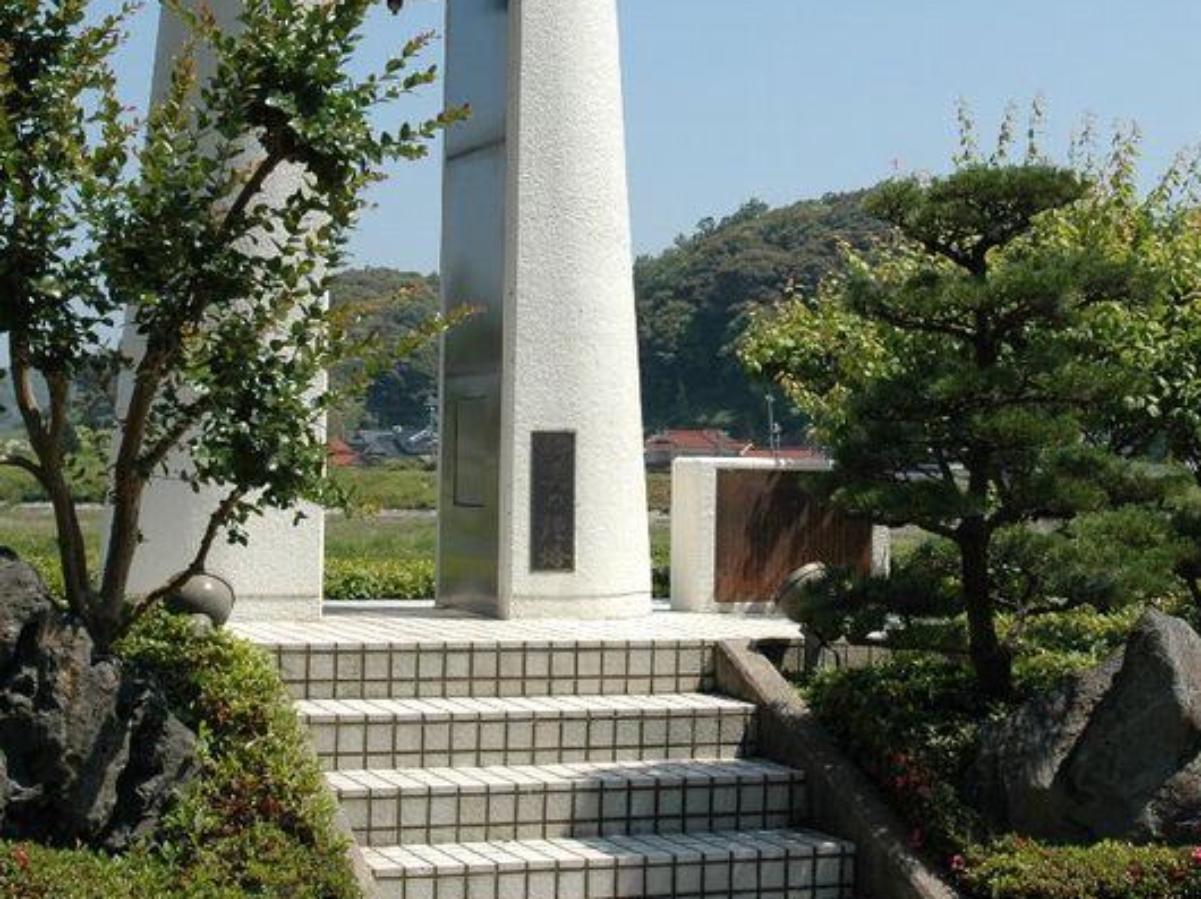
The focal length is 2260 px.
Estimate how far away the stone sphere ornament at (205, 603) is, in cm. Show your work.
Endpoints: (171, 591), (231, 615)
True span ≈ 29.1 cm
Span in the image = √((231 − 171)² + (615 − 591)²) = 65 px
Depth = focal length × true span ÷ span in the image = 2260 × 29.1 ÷ 65 = 1011.8 cm
